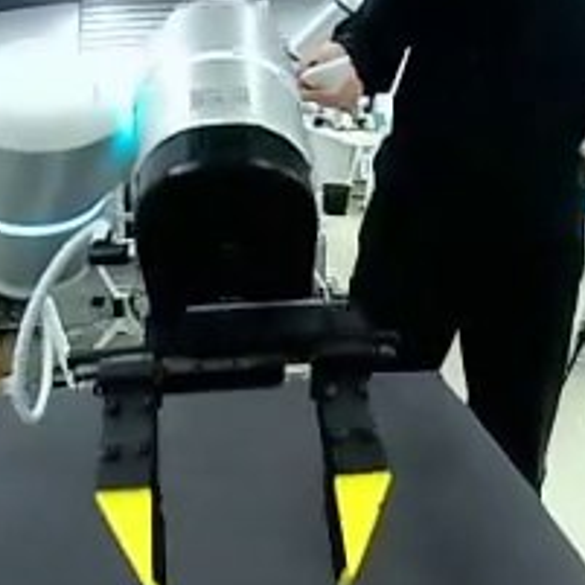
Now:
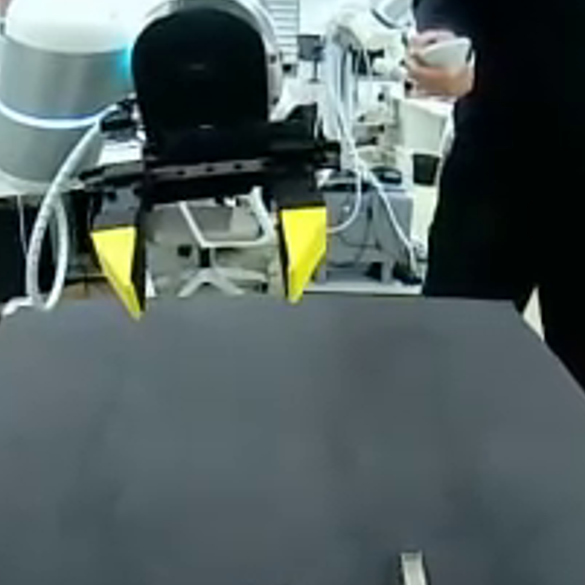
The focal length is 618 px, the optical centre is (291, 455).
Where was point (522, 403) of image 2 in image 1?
[458, 491]
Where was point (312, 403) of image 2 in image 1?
[244, 510]
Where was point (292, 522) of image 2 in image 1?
out of view
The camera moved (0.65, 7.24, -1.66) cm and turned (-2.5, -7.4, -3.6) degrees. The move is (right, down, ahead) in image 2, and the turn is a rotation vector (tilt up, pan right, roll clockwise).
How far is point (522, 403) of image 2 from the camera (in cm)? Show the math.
In image 1: (458, 491)
Lens distortion: too large to triangulate
Depth by eye: about 56.5 cm
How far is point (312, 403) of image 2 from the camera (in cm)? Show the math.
In image 1: (244, 510)
Lens distortion: small
With the camera's turn undone = (244, 510) rotated by (2.5, 7.4, 3.6) degrees = (321, 482)
Parallax in y = 482 - 403 = 79 px
Pixels from centre = 482 - 455 = 27 px
Depth = (focal length * move down - pixels from centre * move ahead) / parallax = (618 * 7.24 - 27 * (-1.66)) / 79 = (4474.32 - (-44.82)) / 79 = 4519.14 / 79 = 57.2 cm
